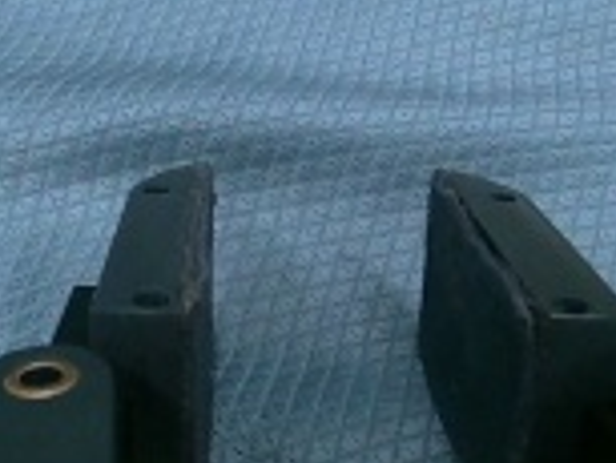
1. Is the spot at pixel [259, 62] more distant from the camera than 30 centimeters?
nope
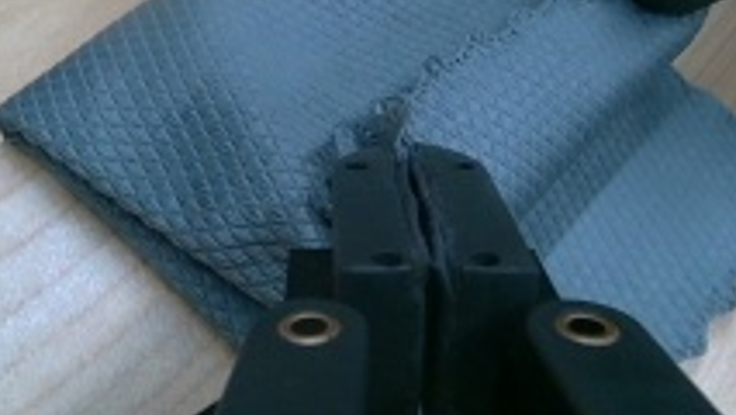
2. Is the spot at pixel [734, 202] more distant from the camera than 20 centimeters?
nope
